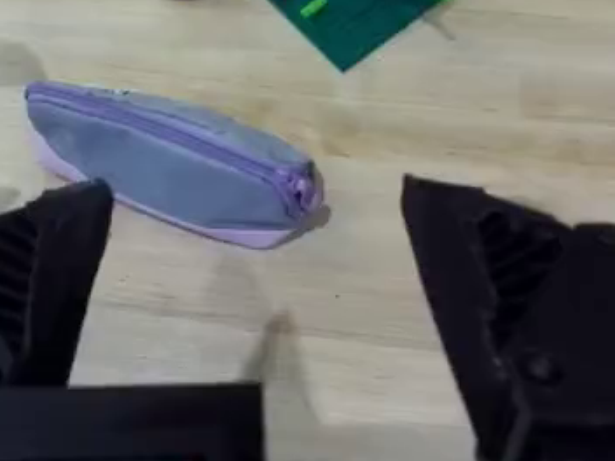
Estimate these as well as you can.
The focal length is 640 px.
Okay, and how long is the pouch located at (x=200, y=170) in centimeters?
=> 20.7 cm
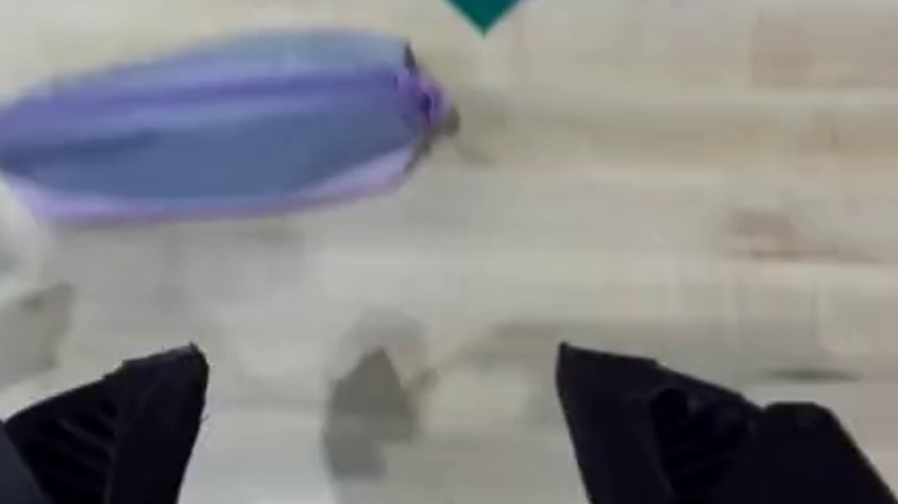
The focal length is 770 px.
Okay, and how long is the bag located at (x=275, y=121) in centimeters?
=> 21.0 cm
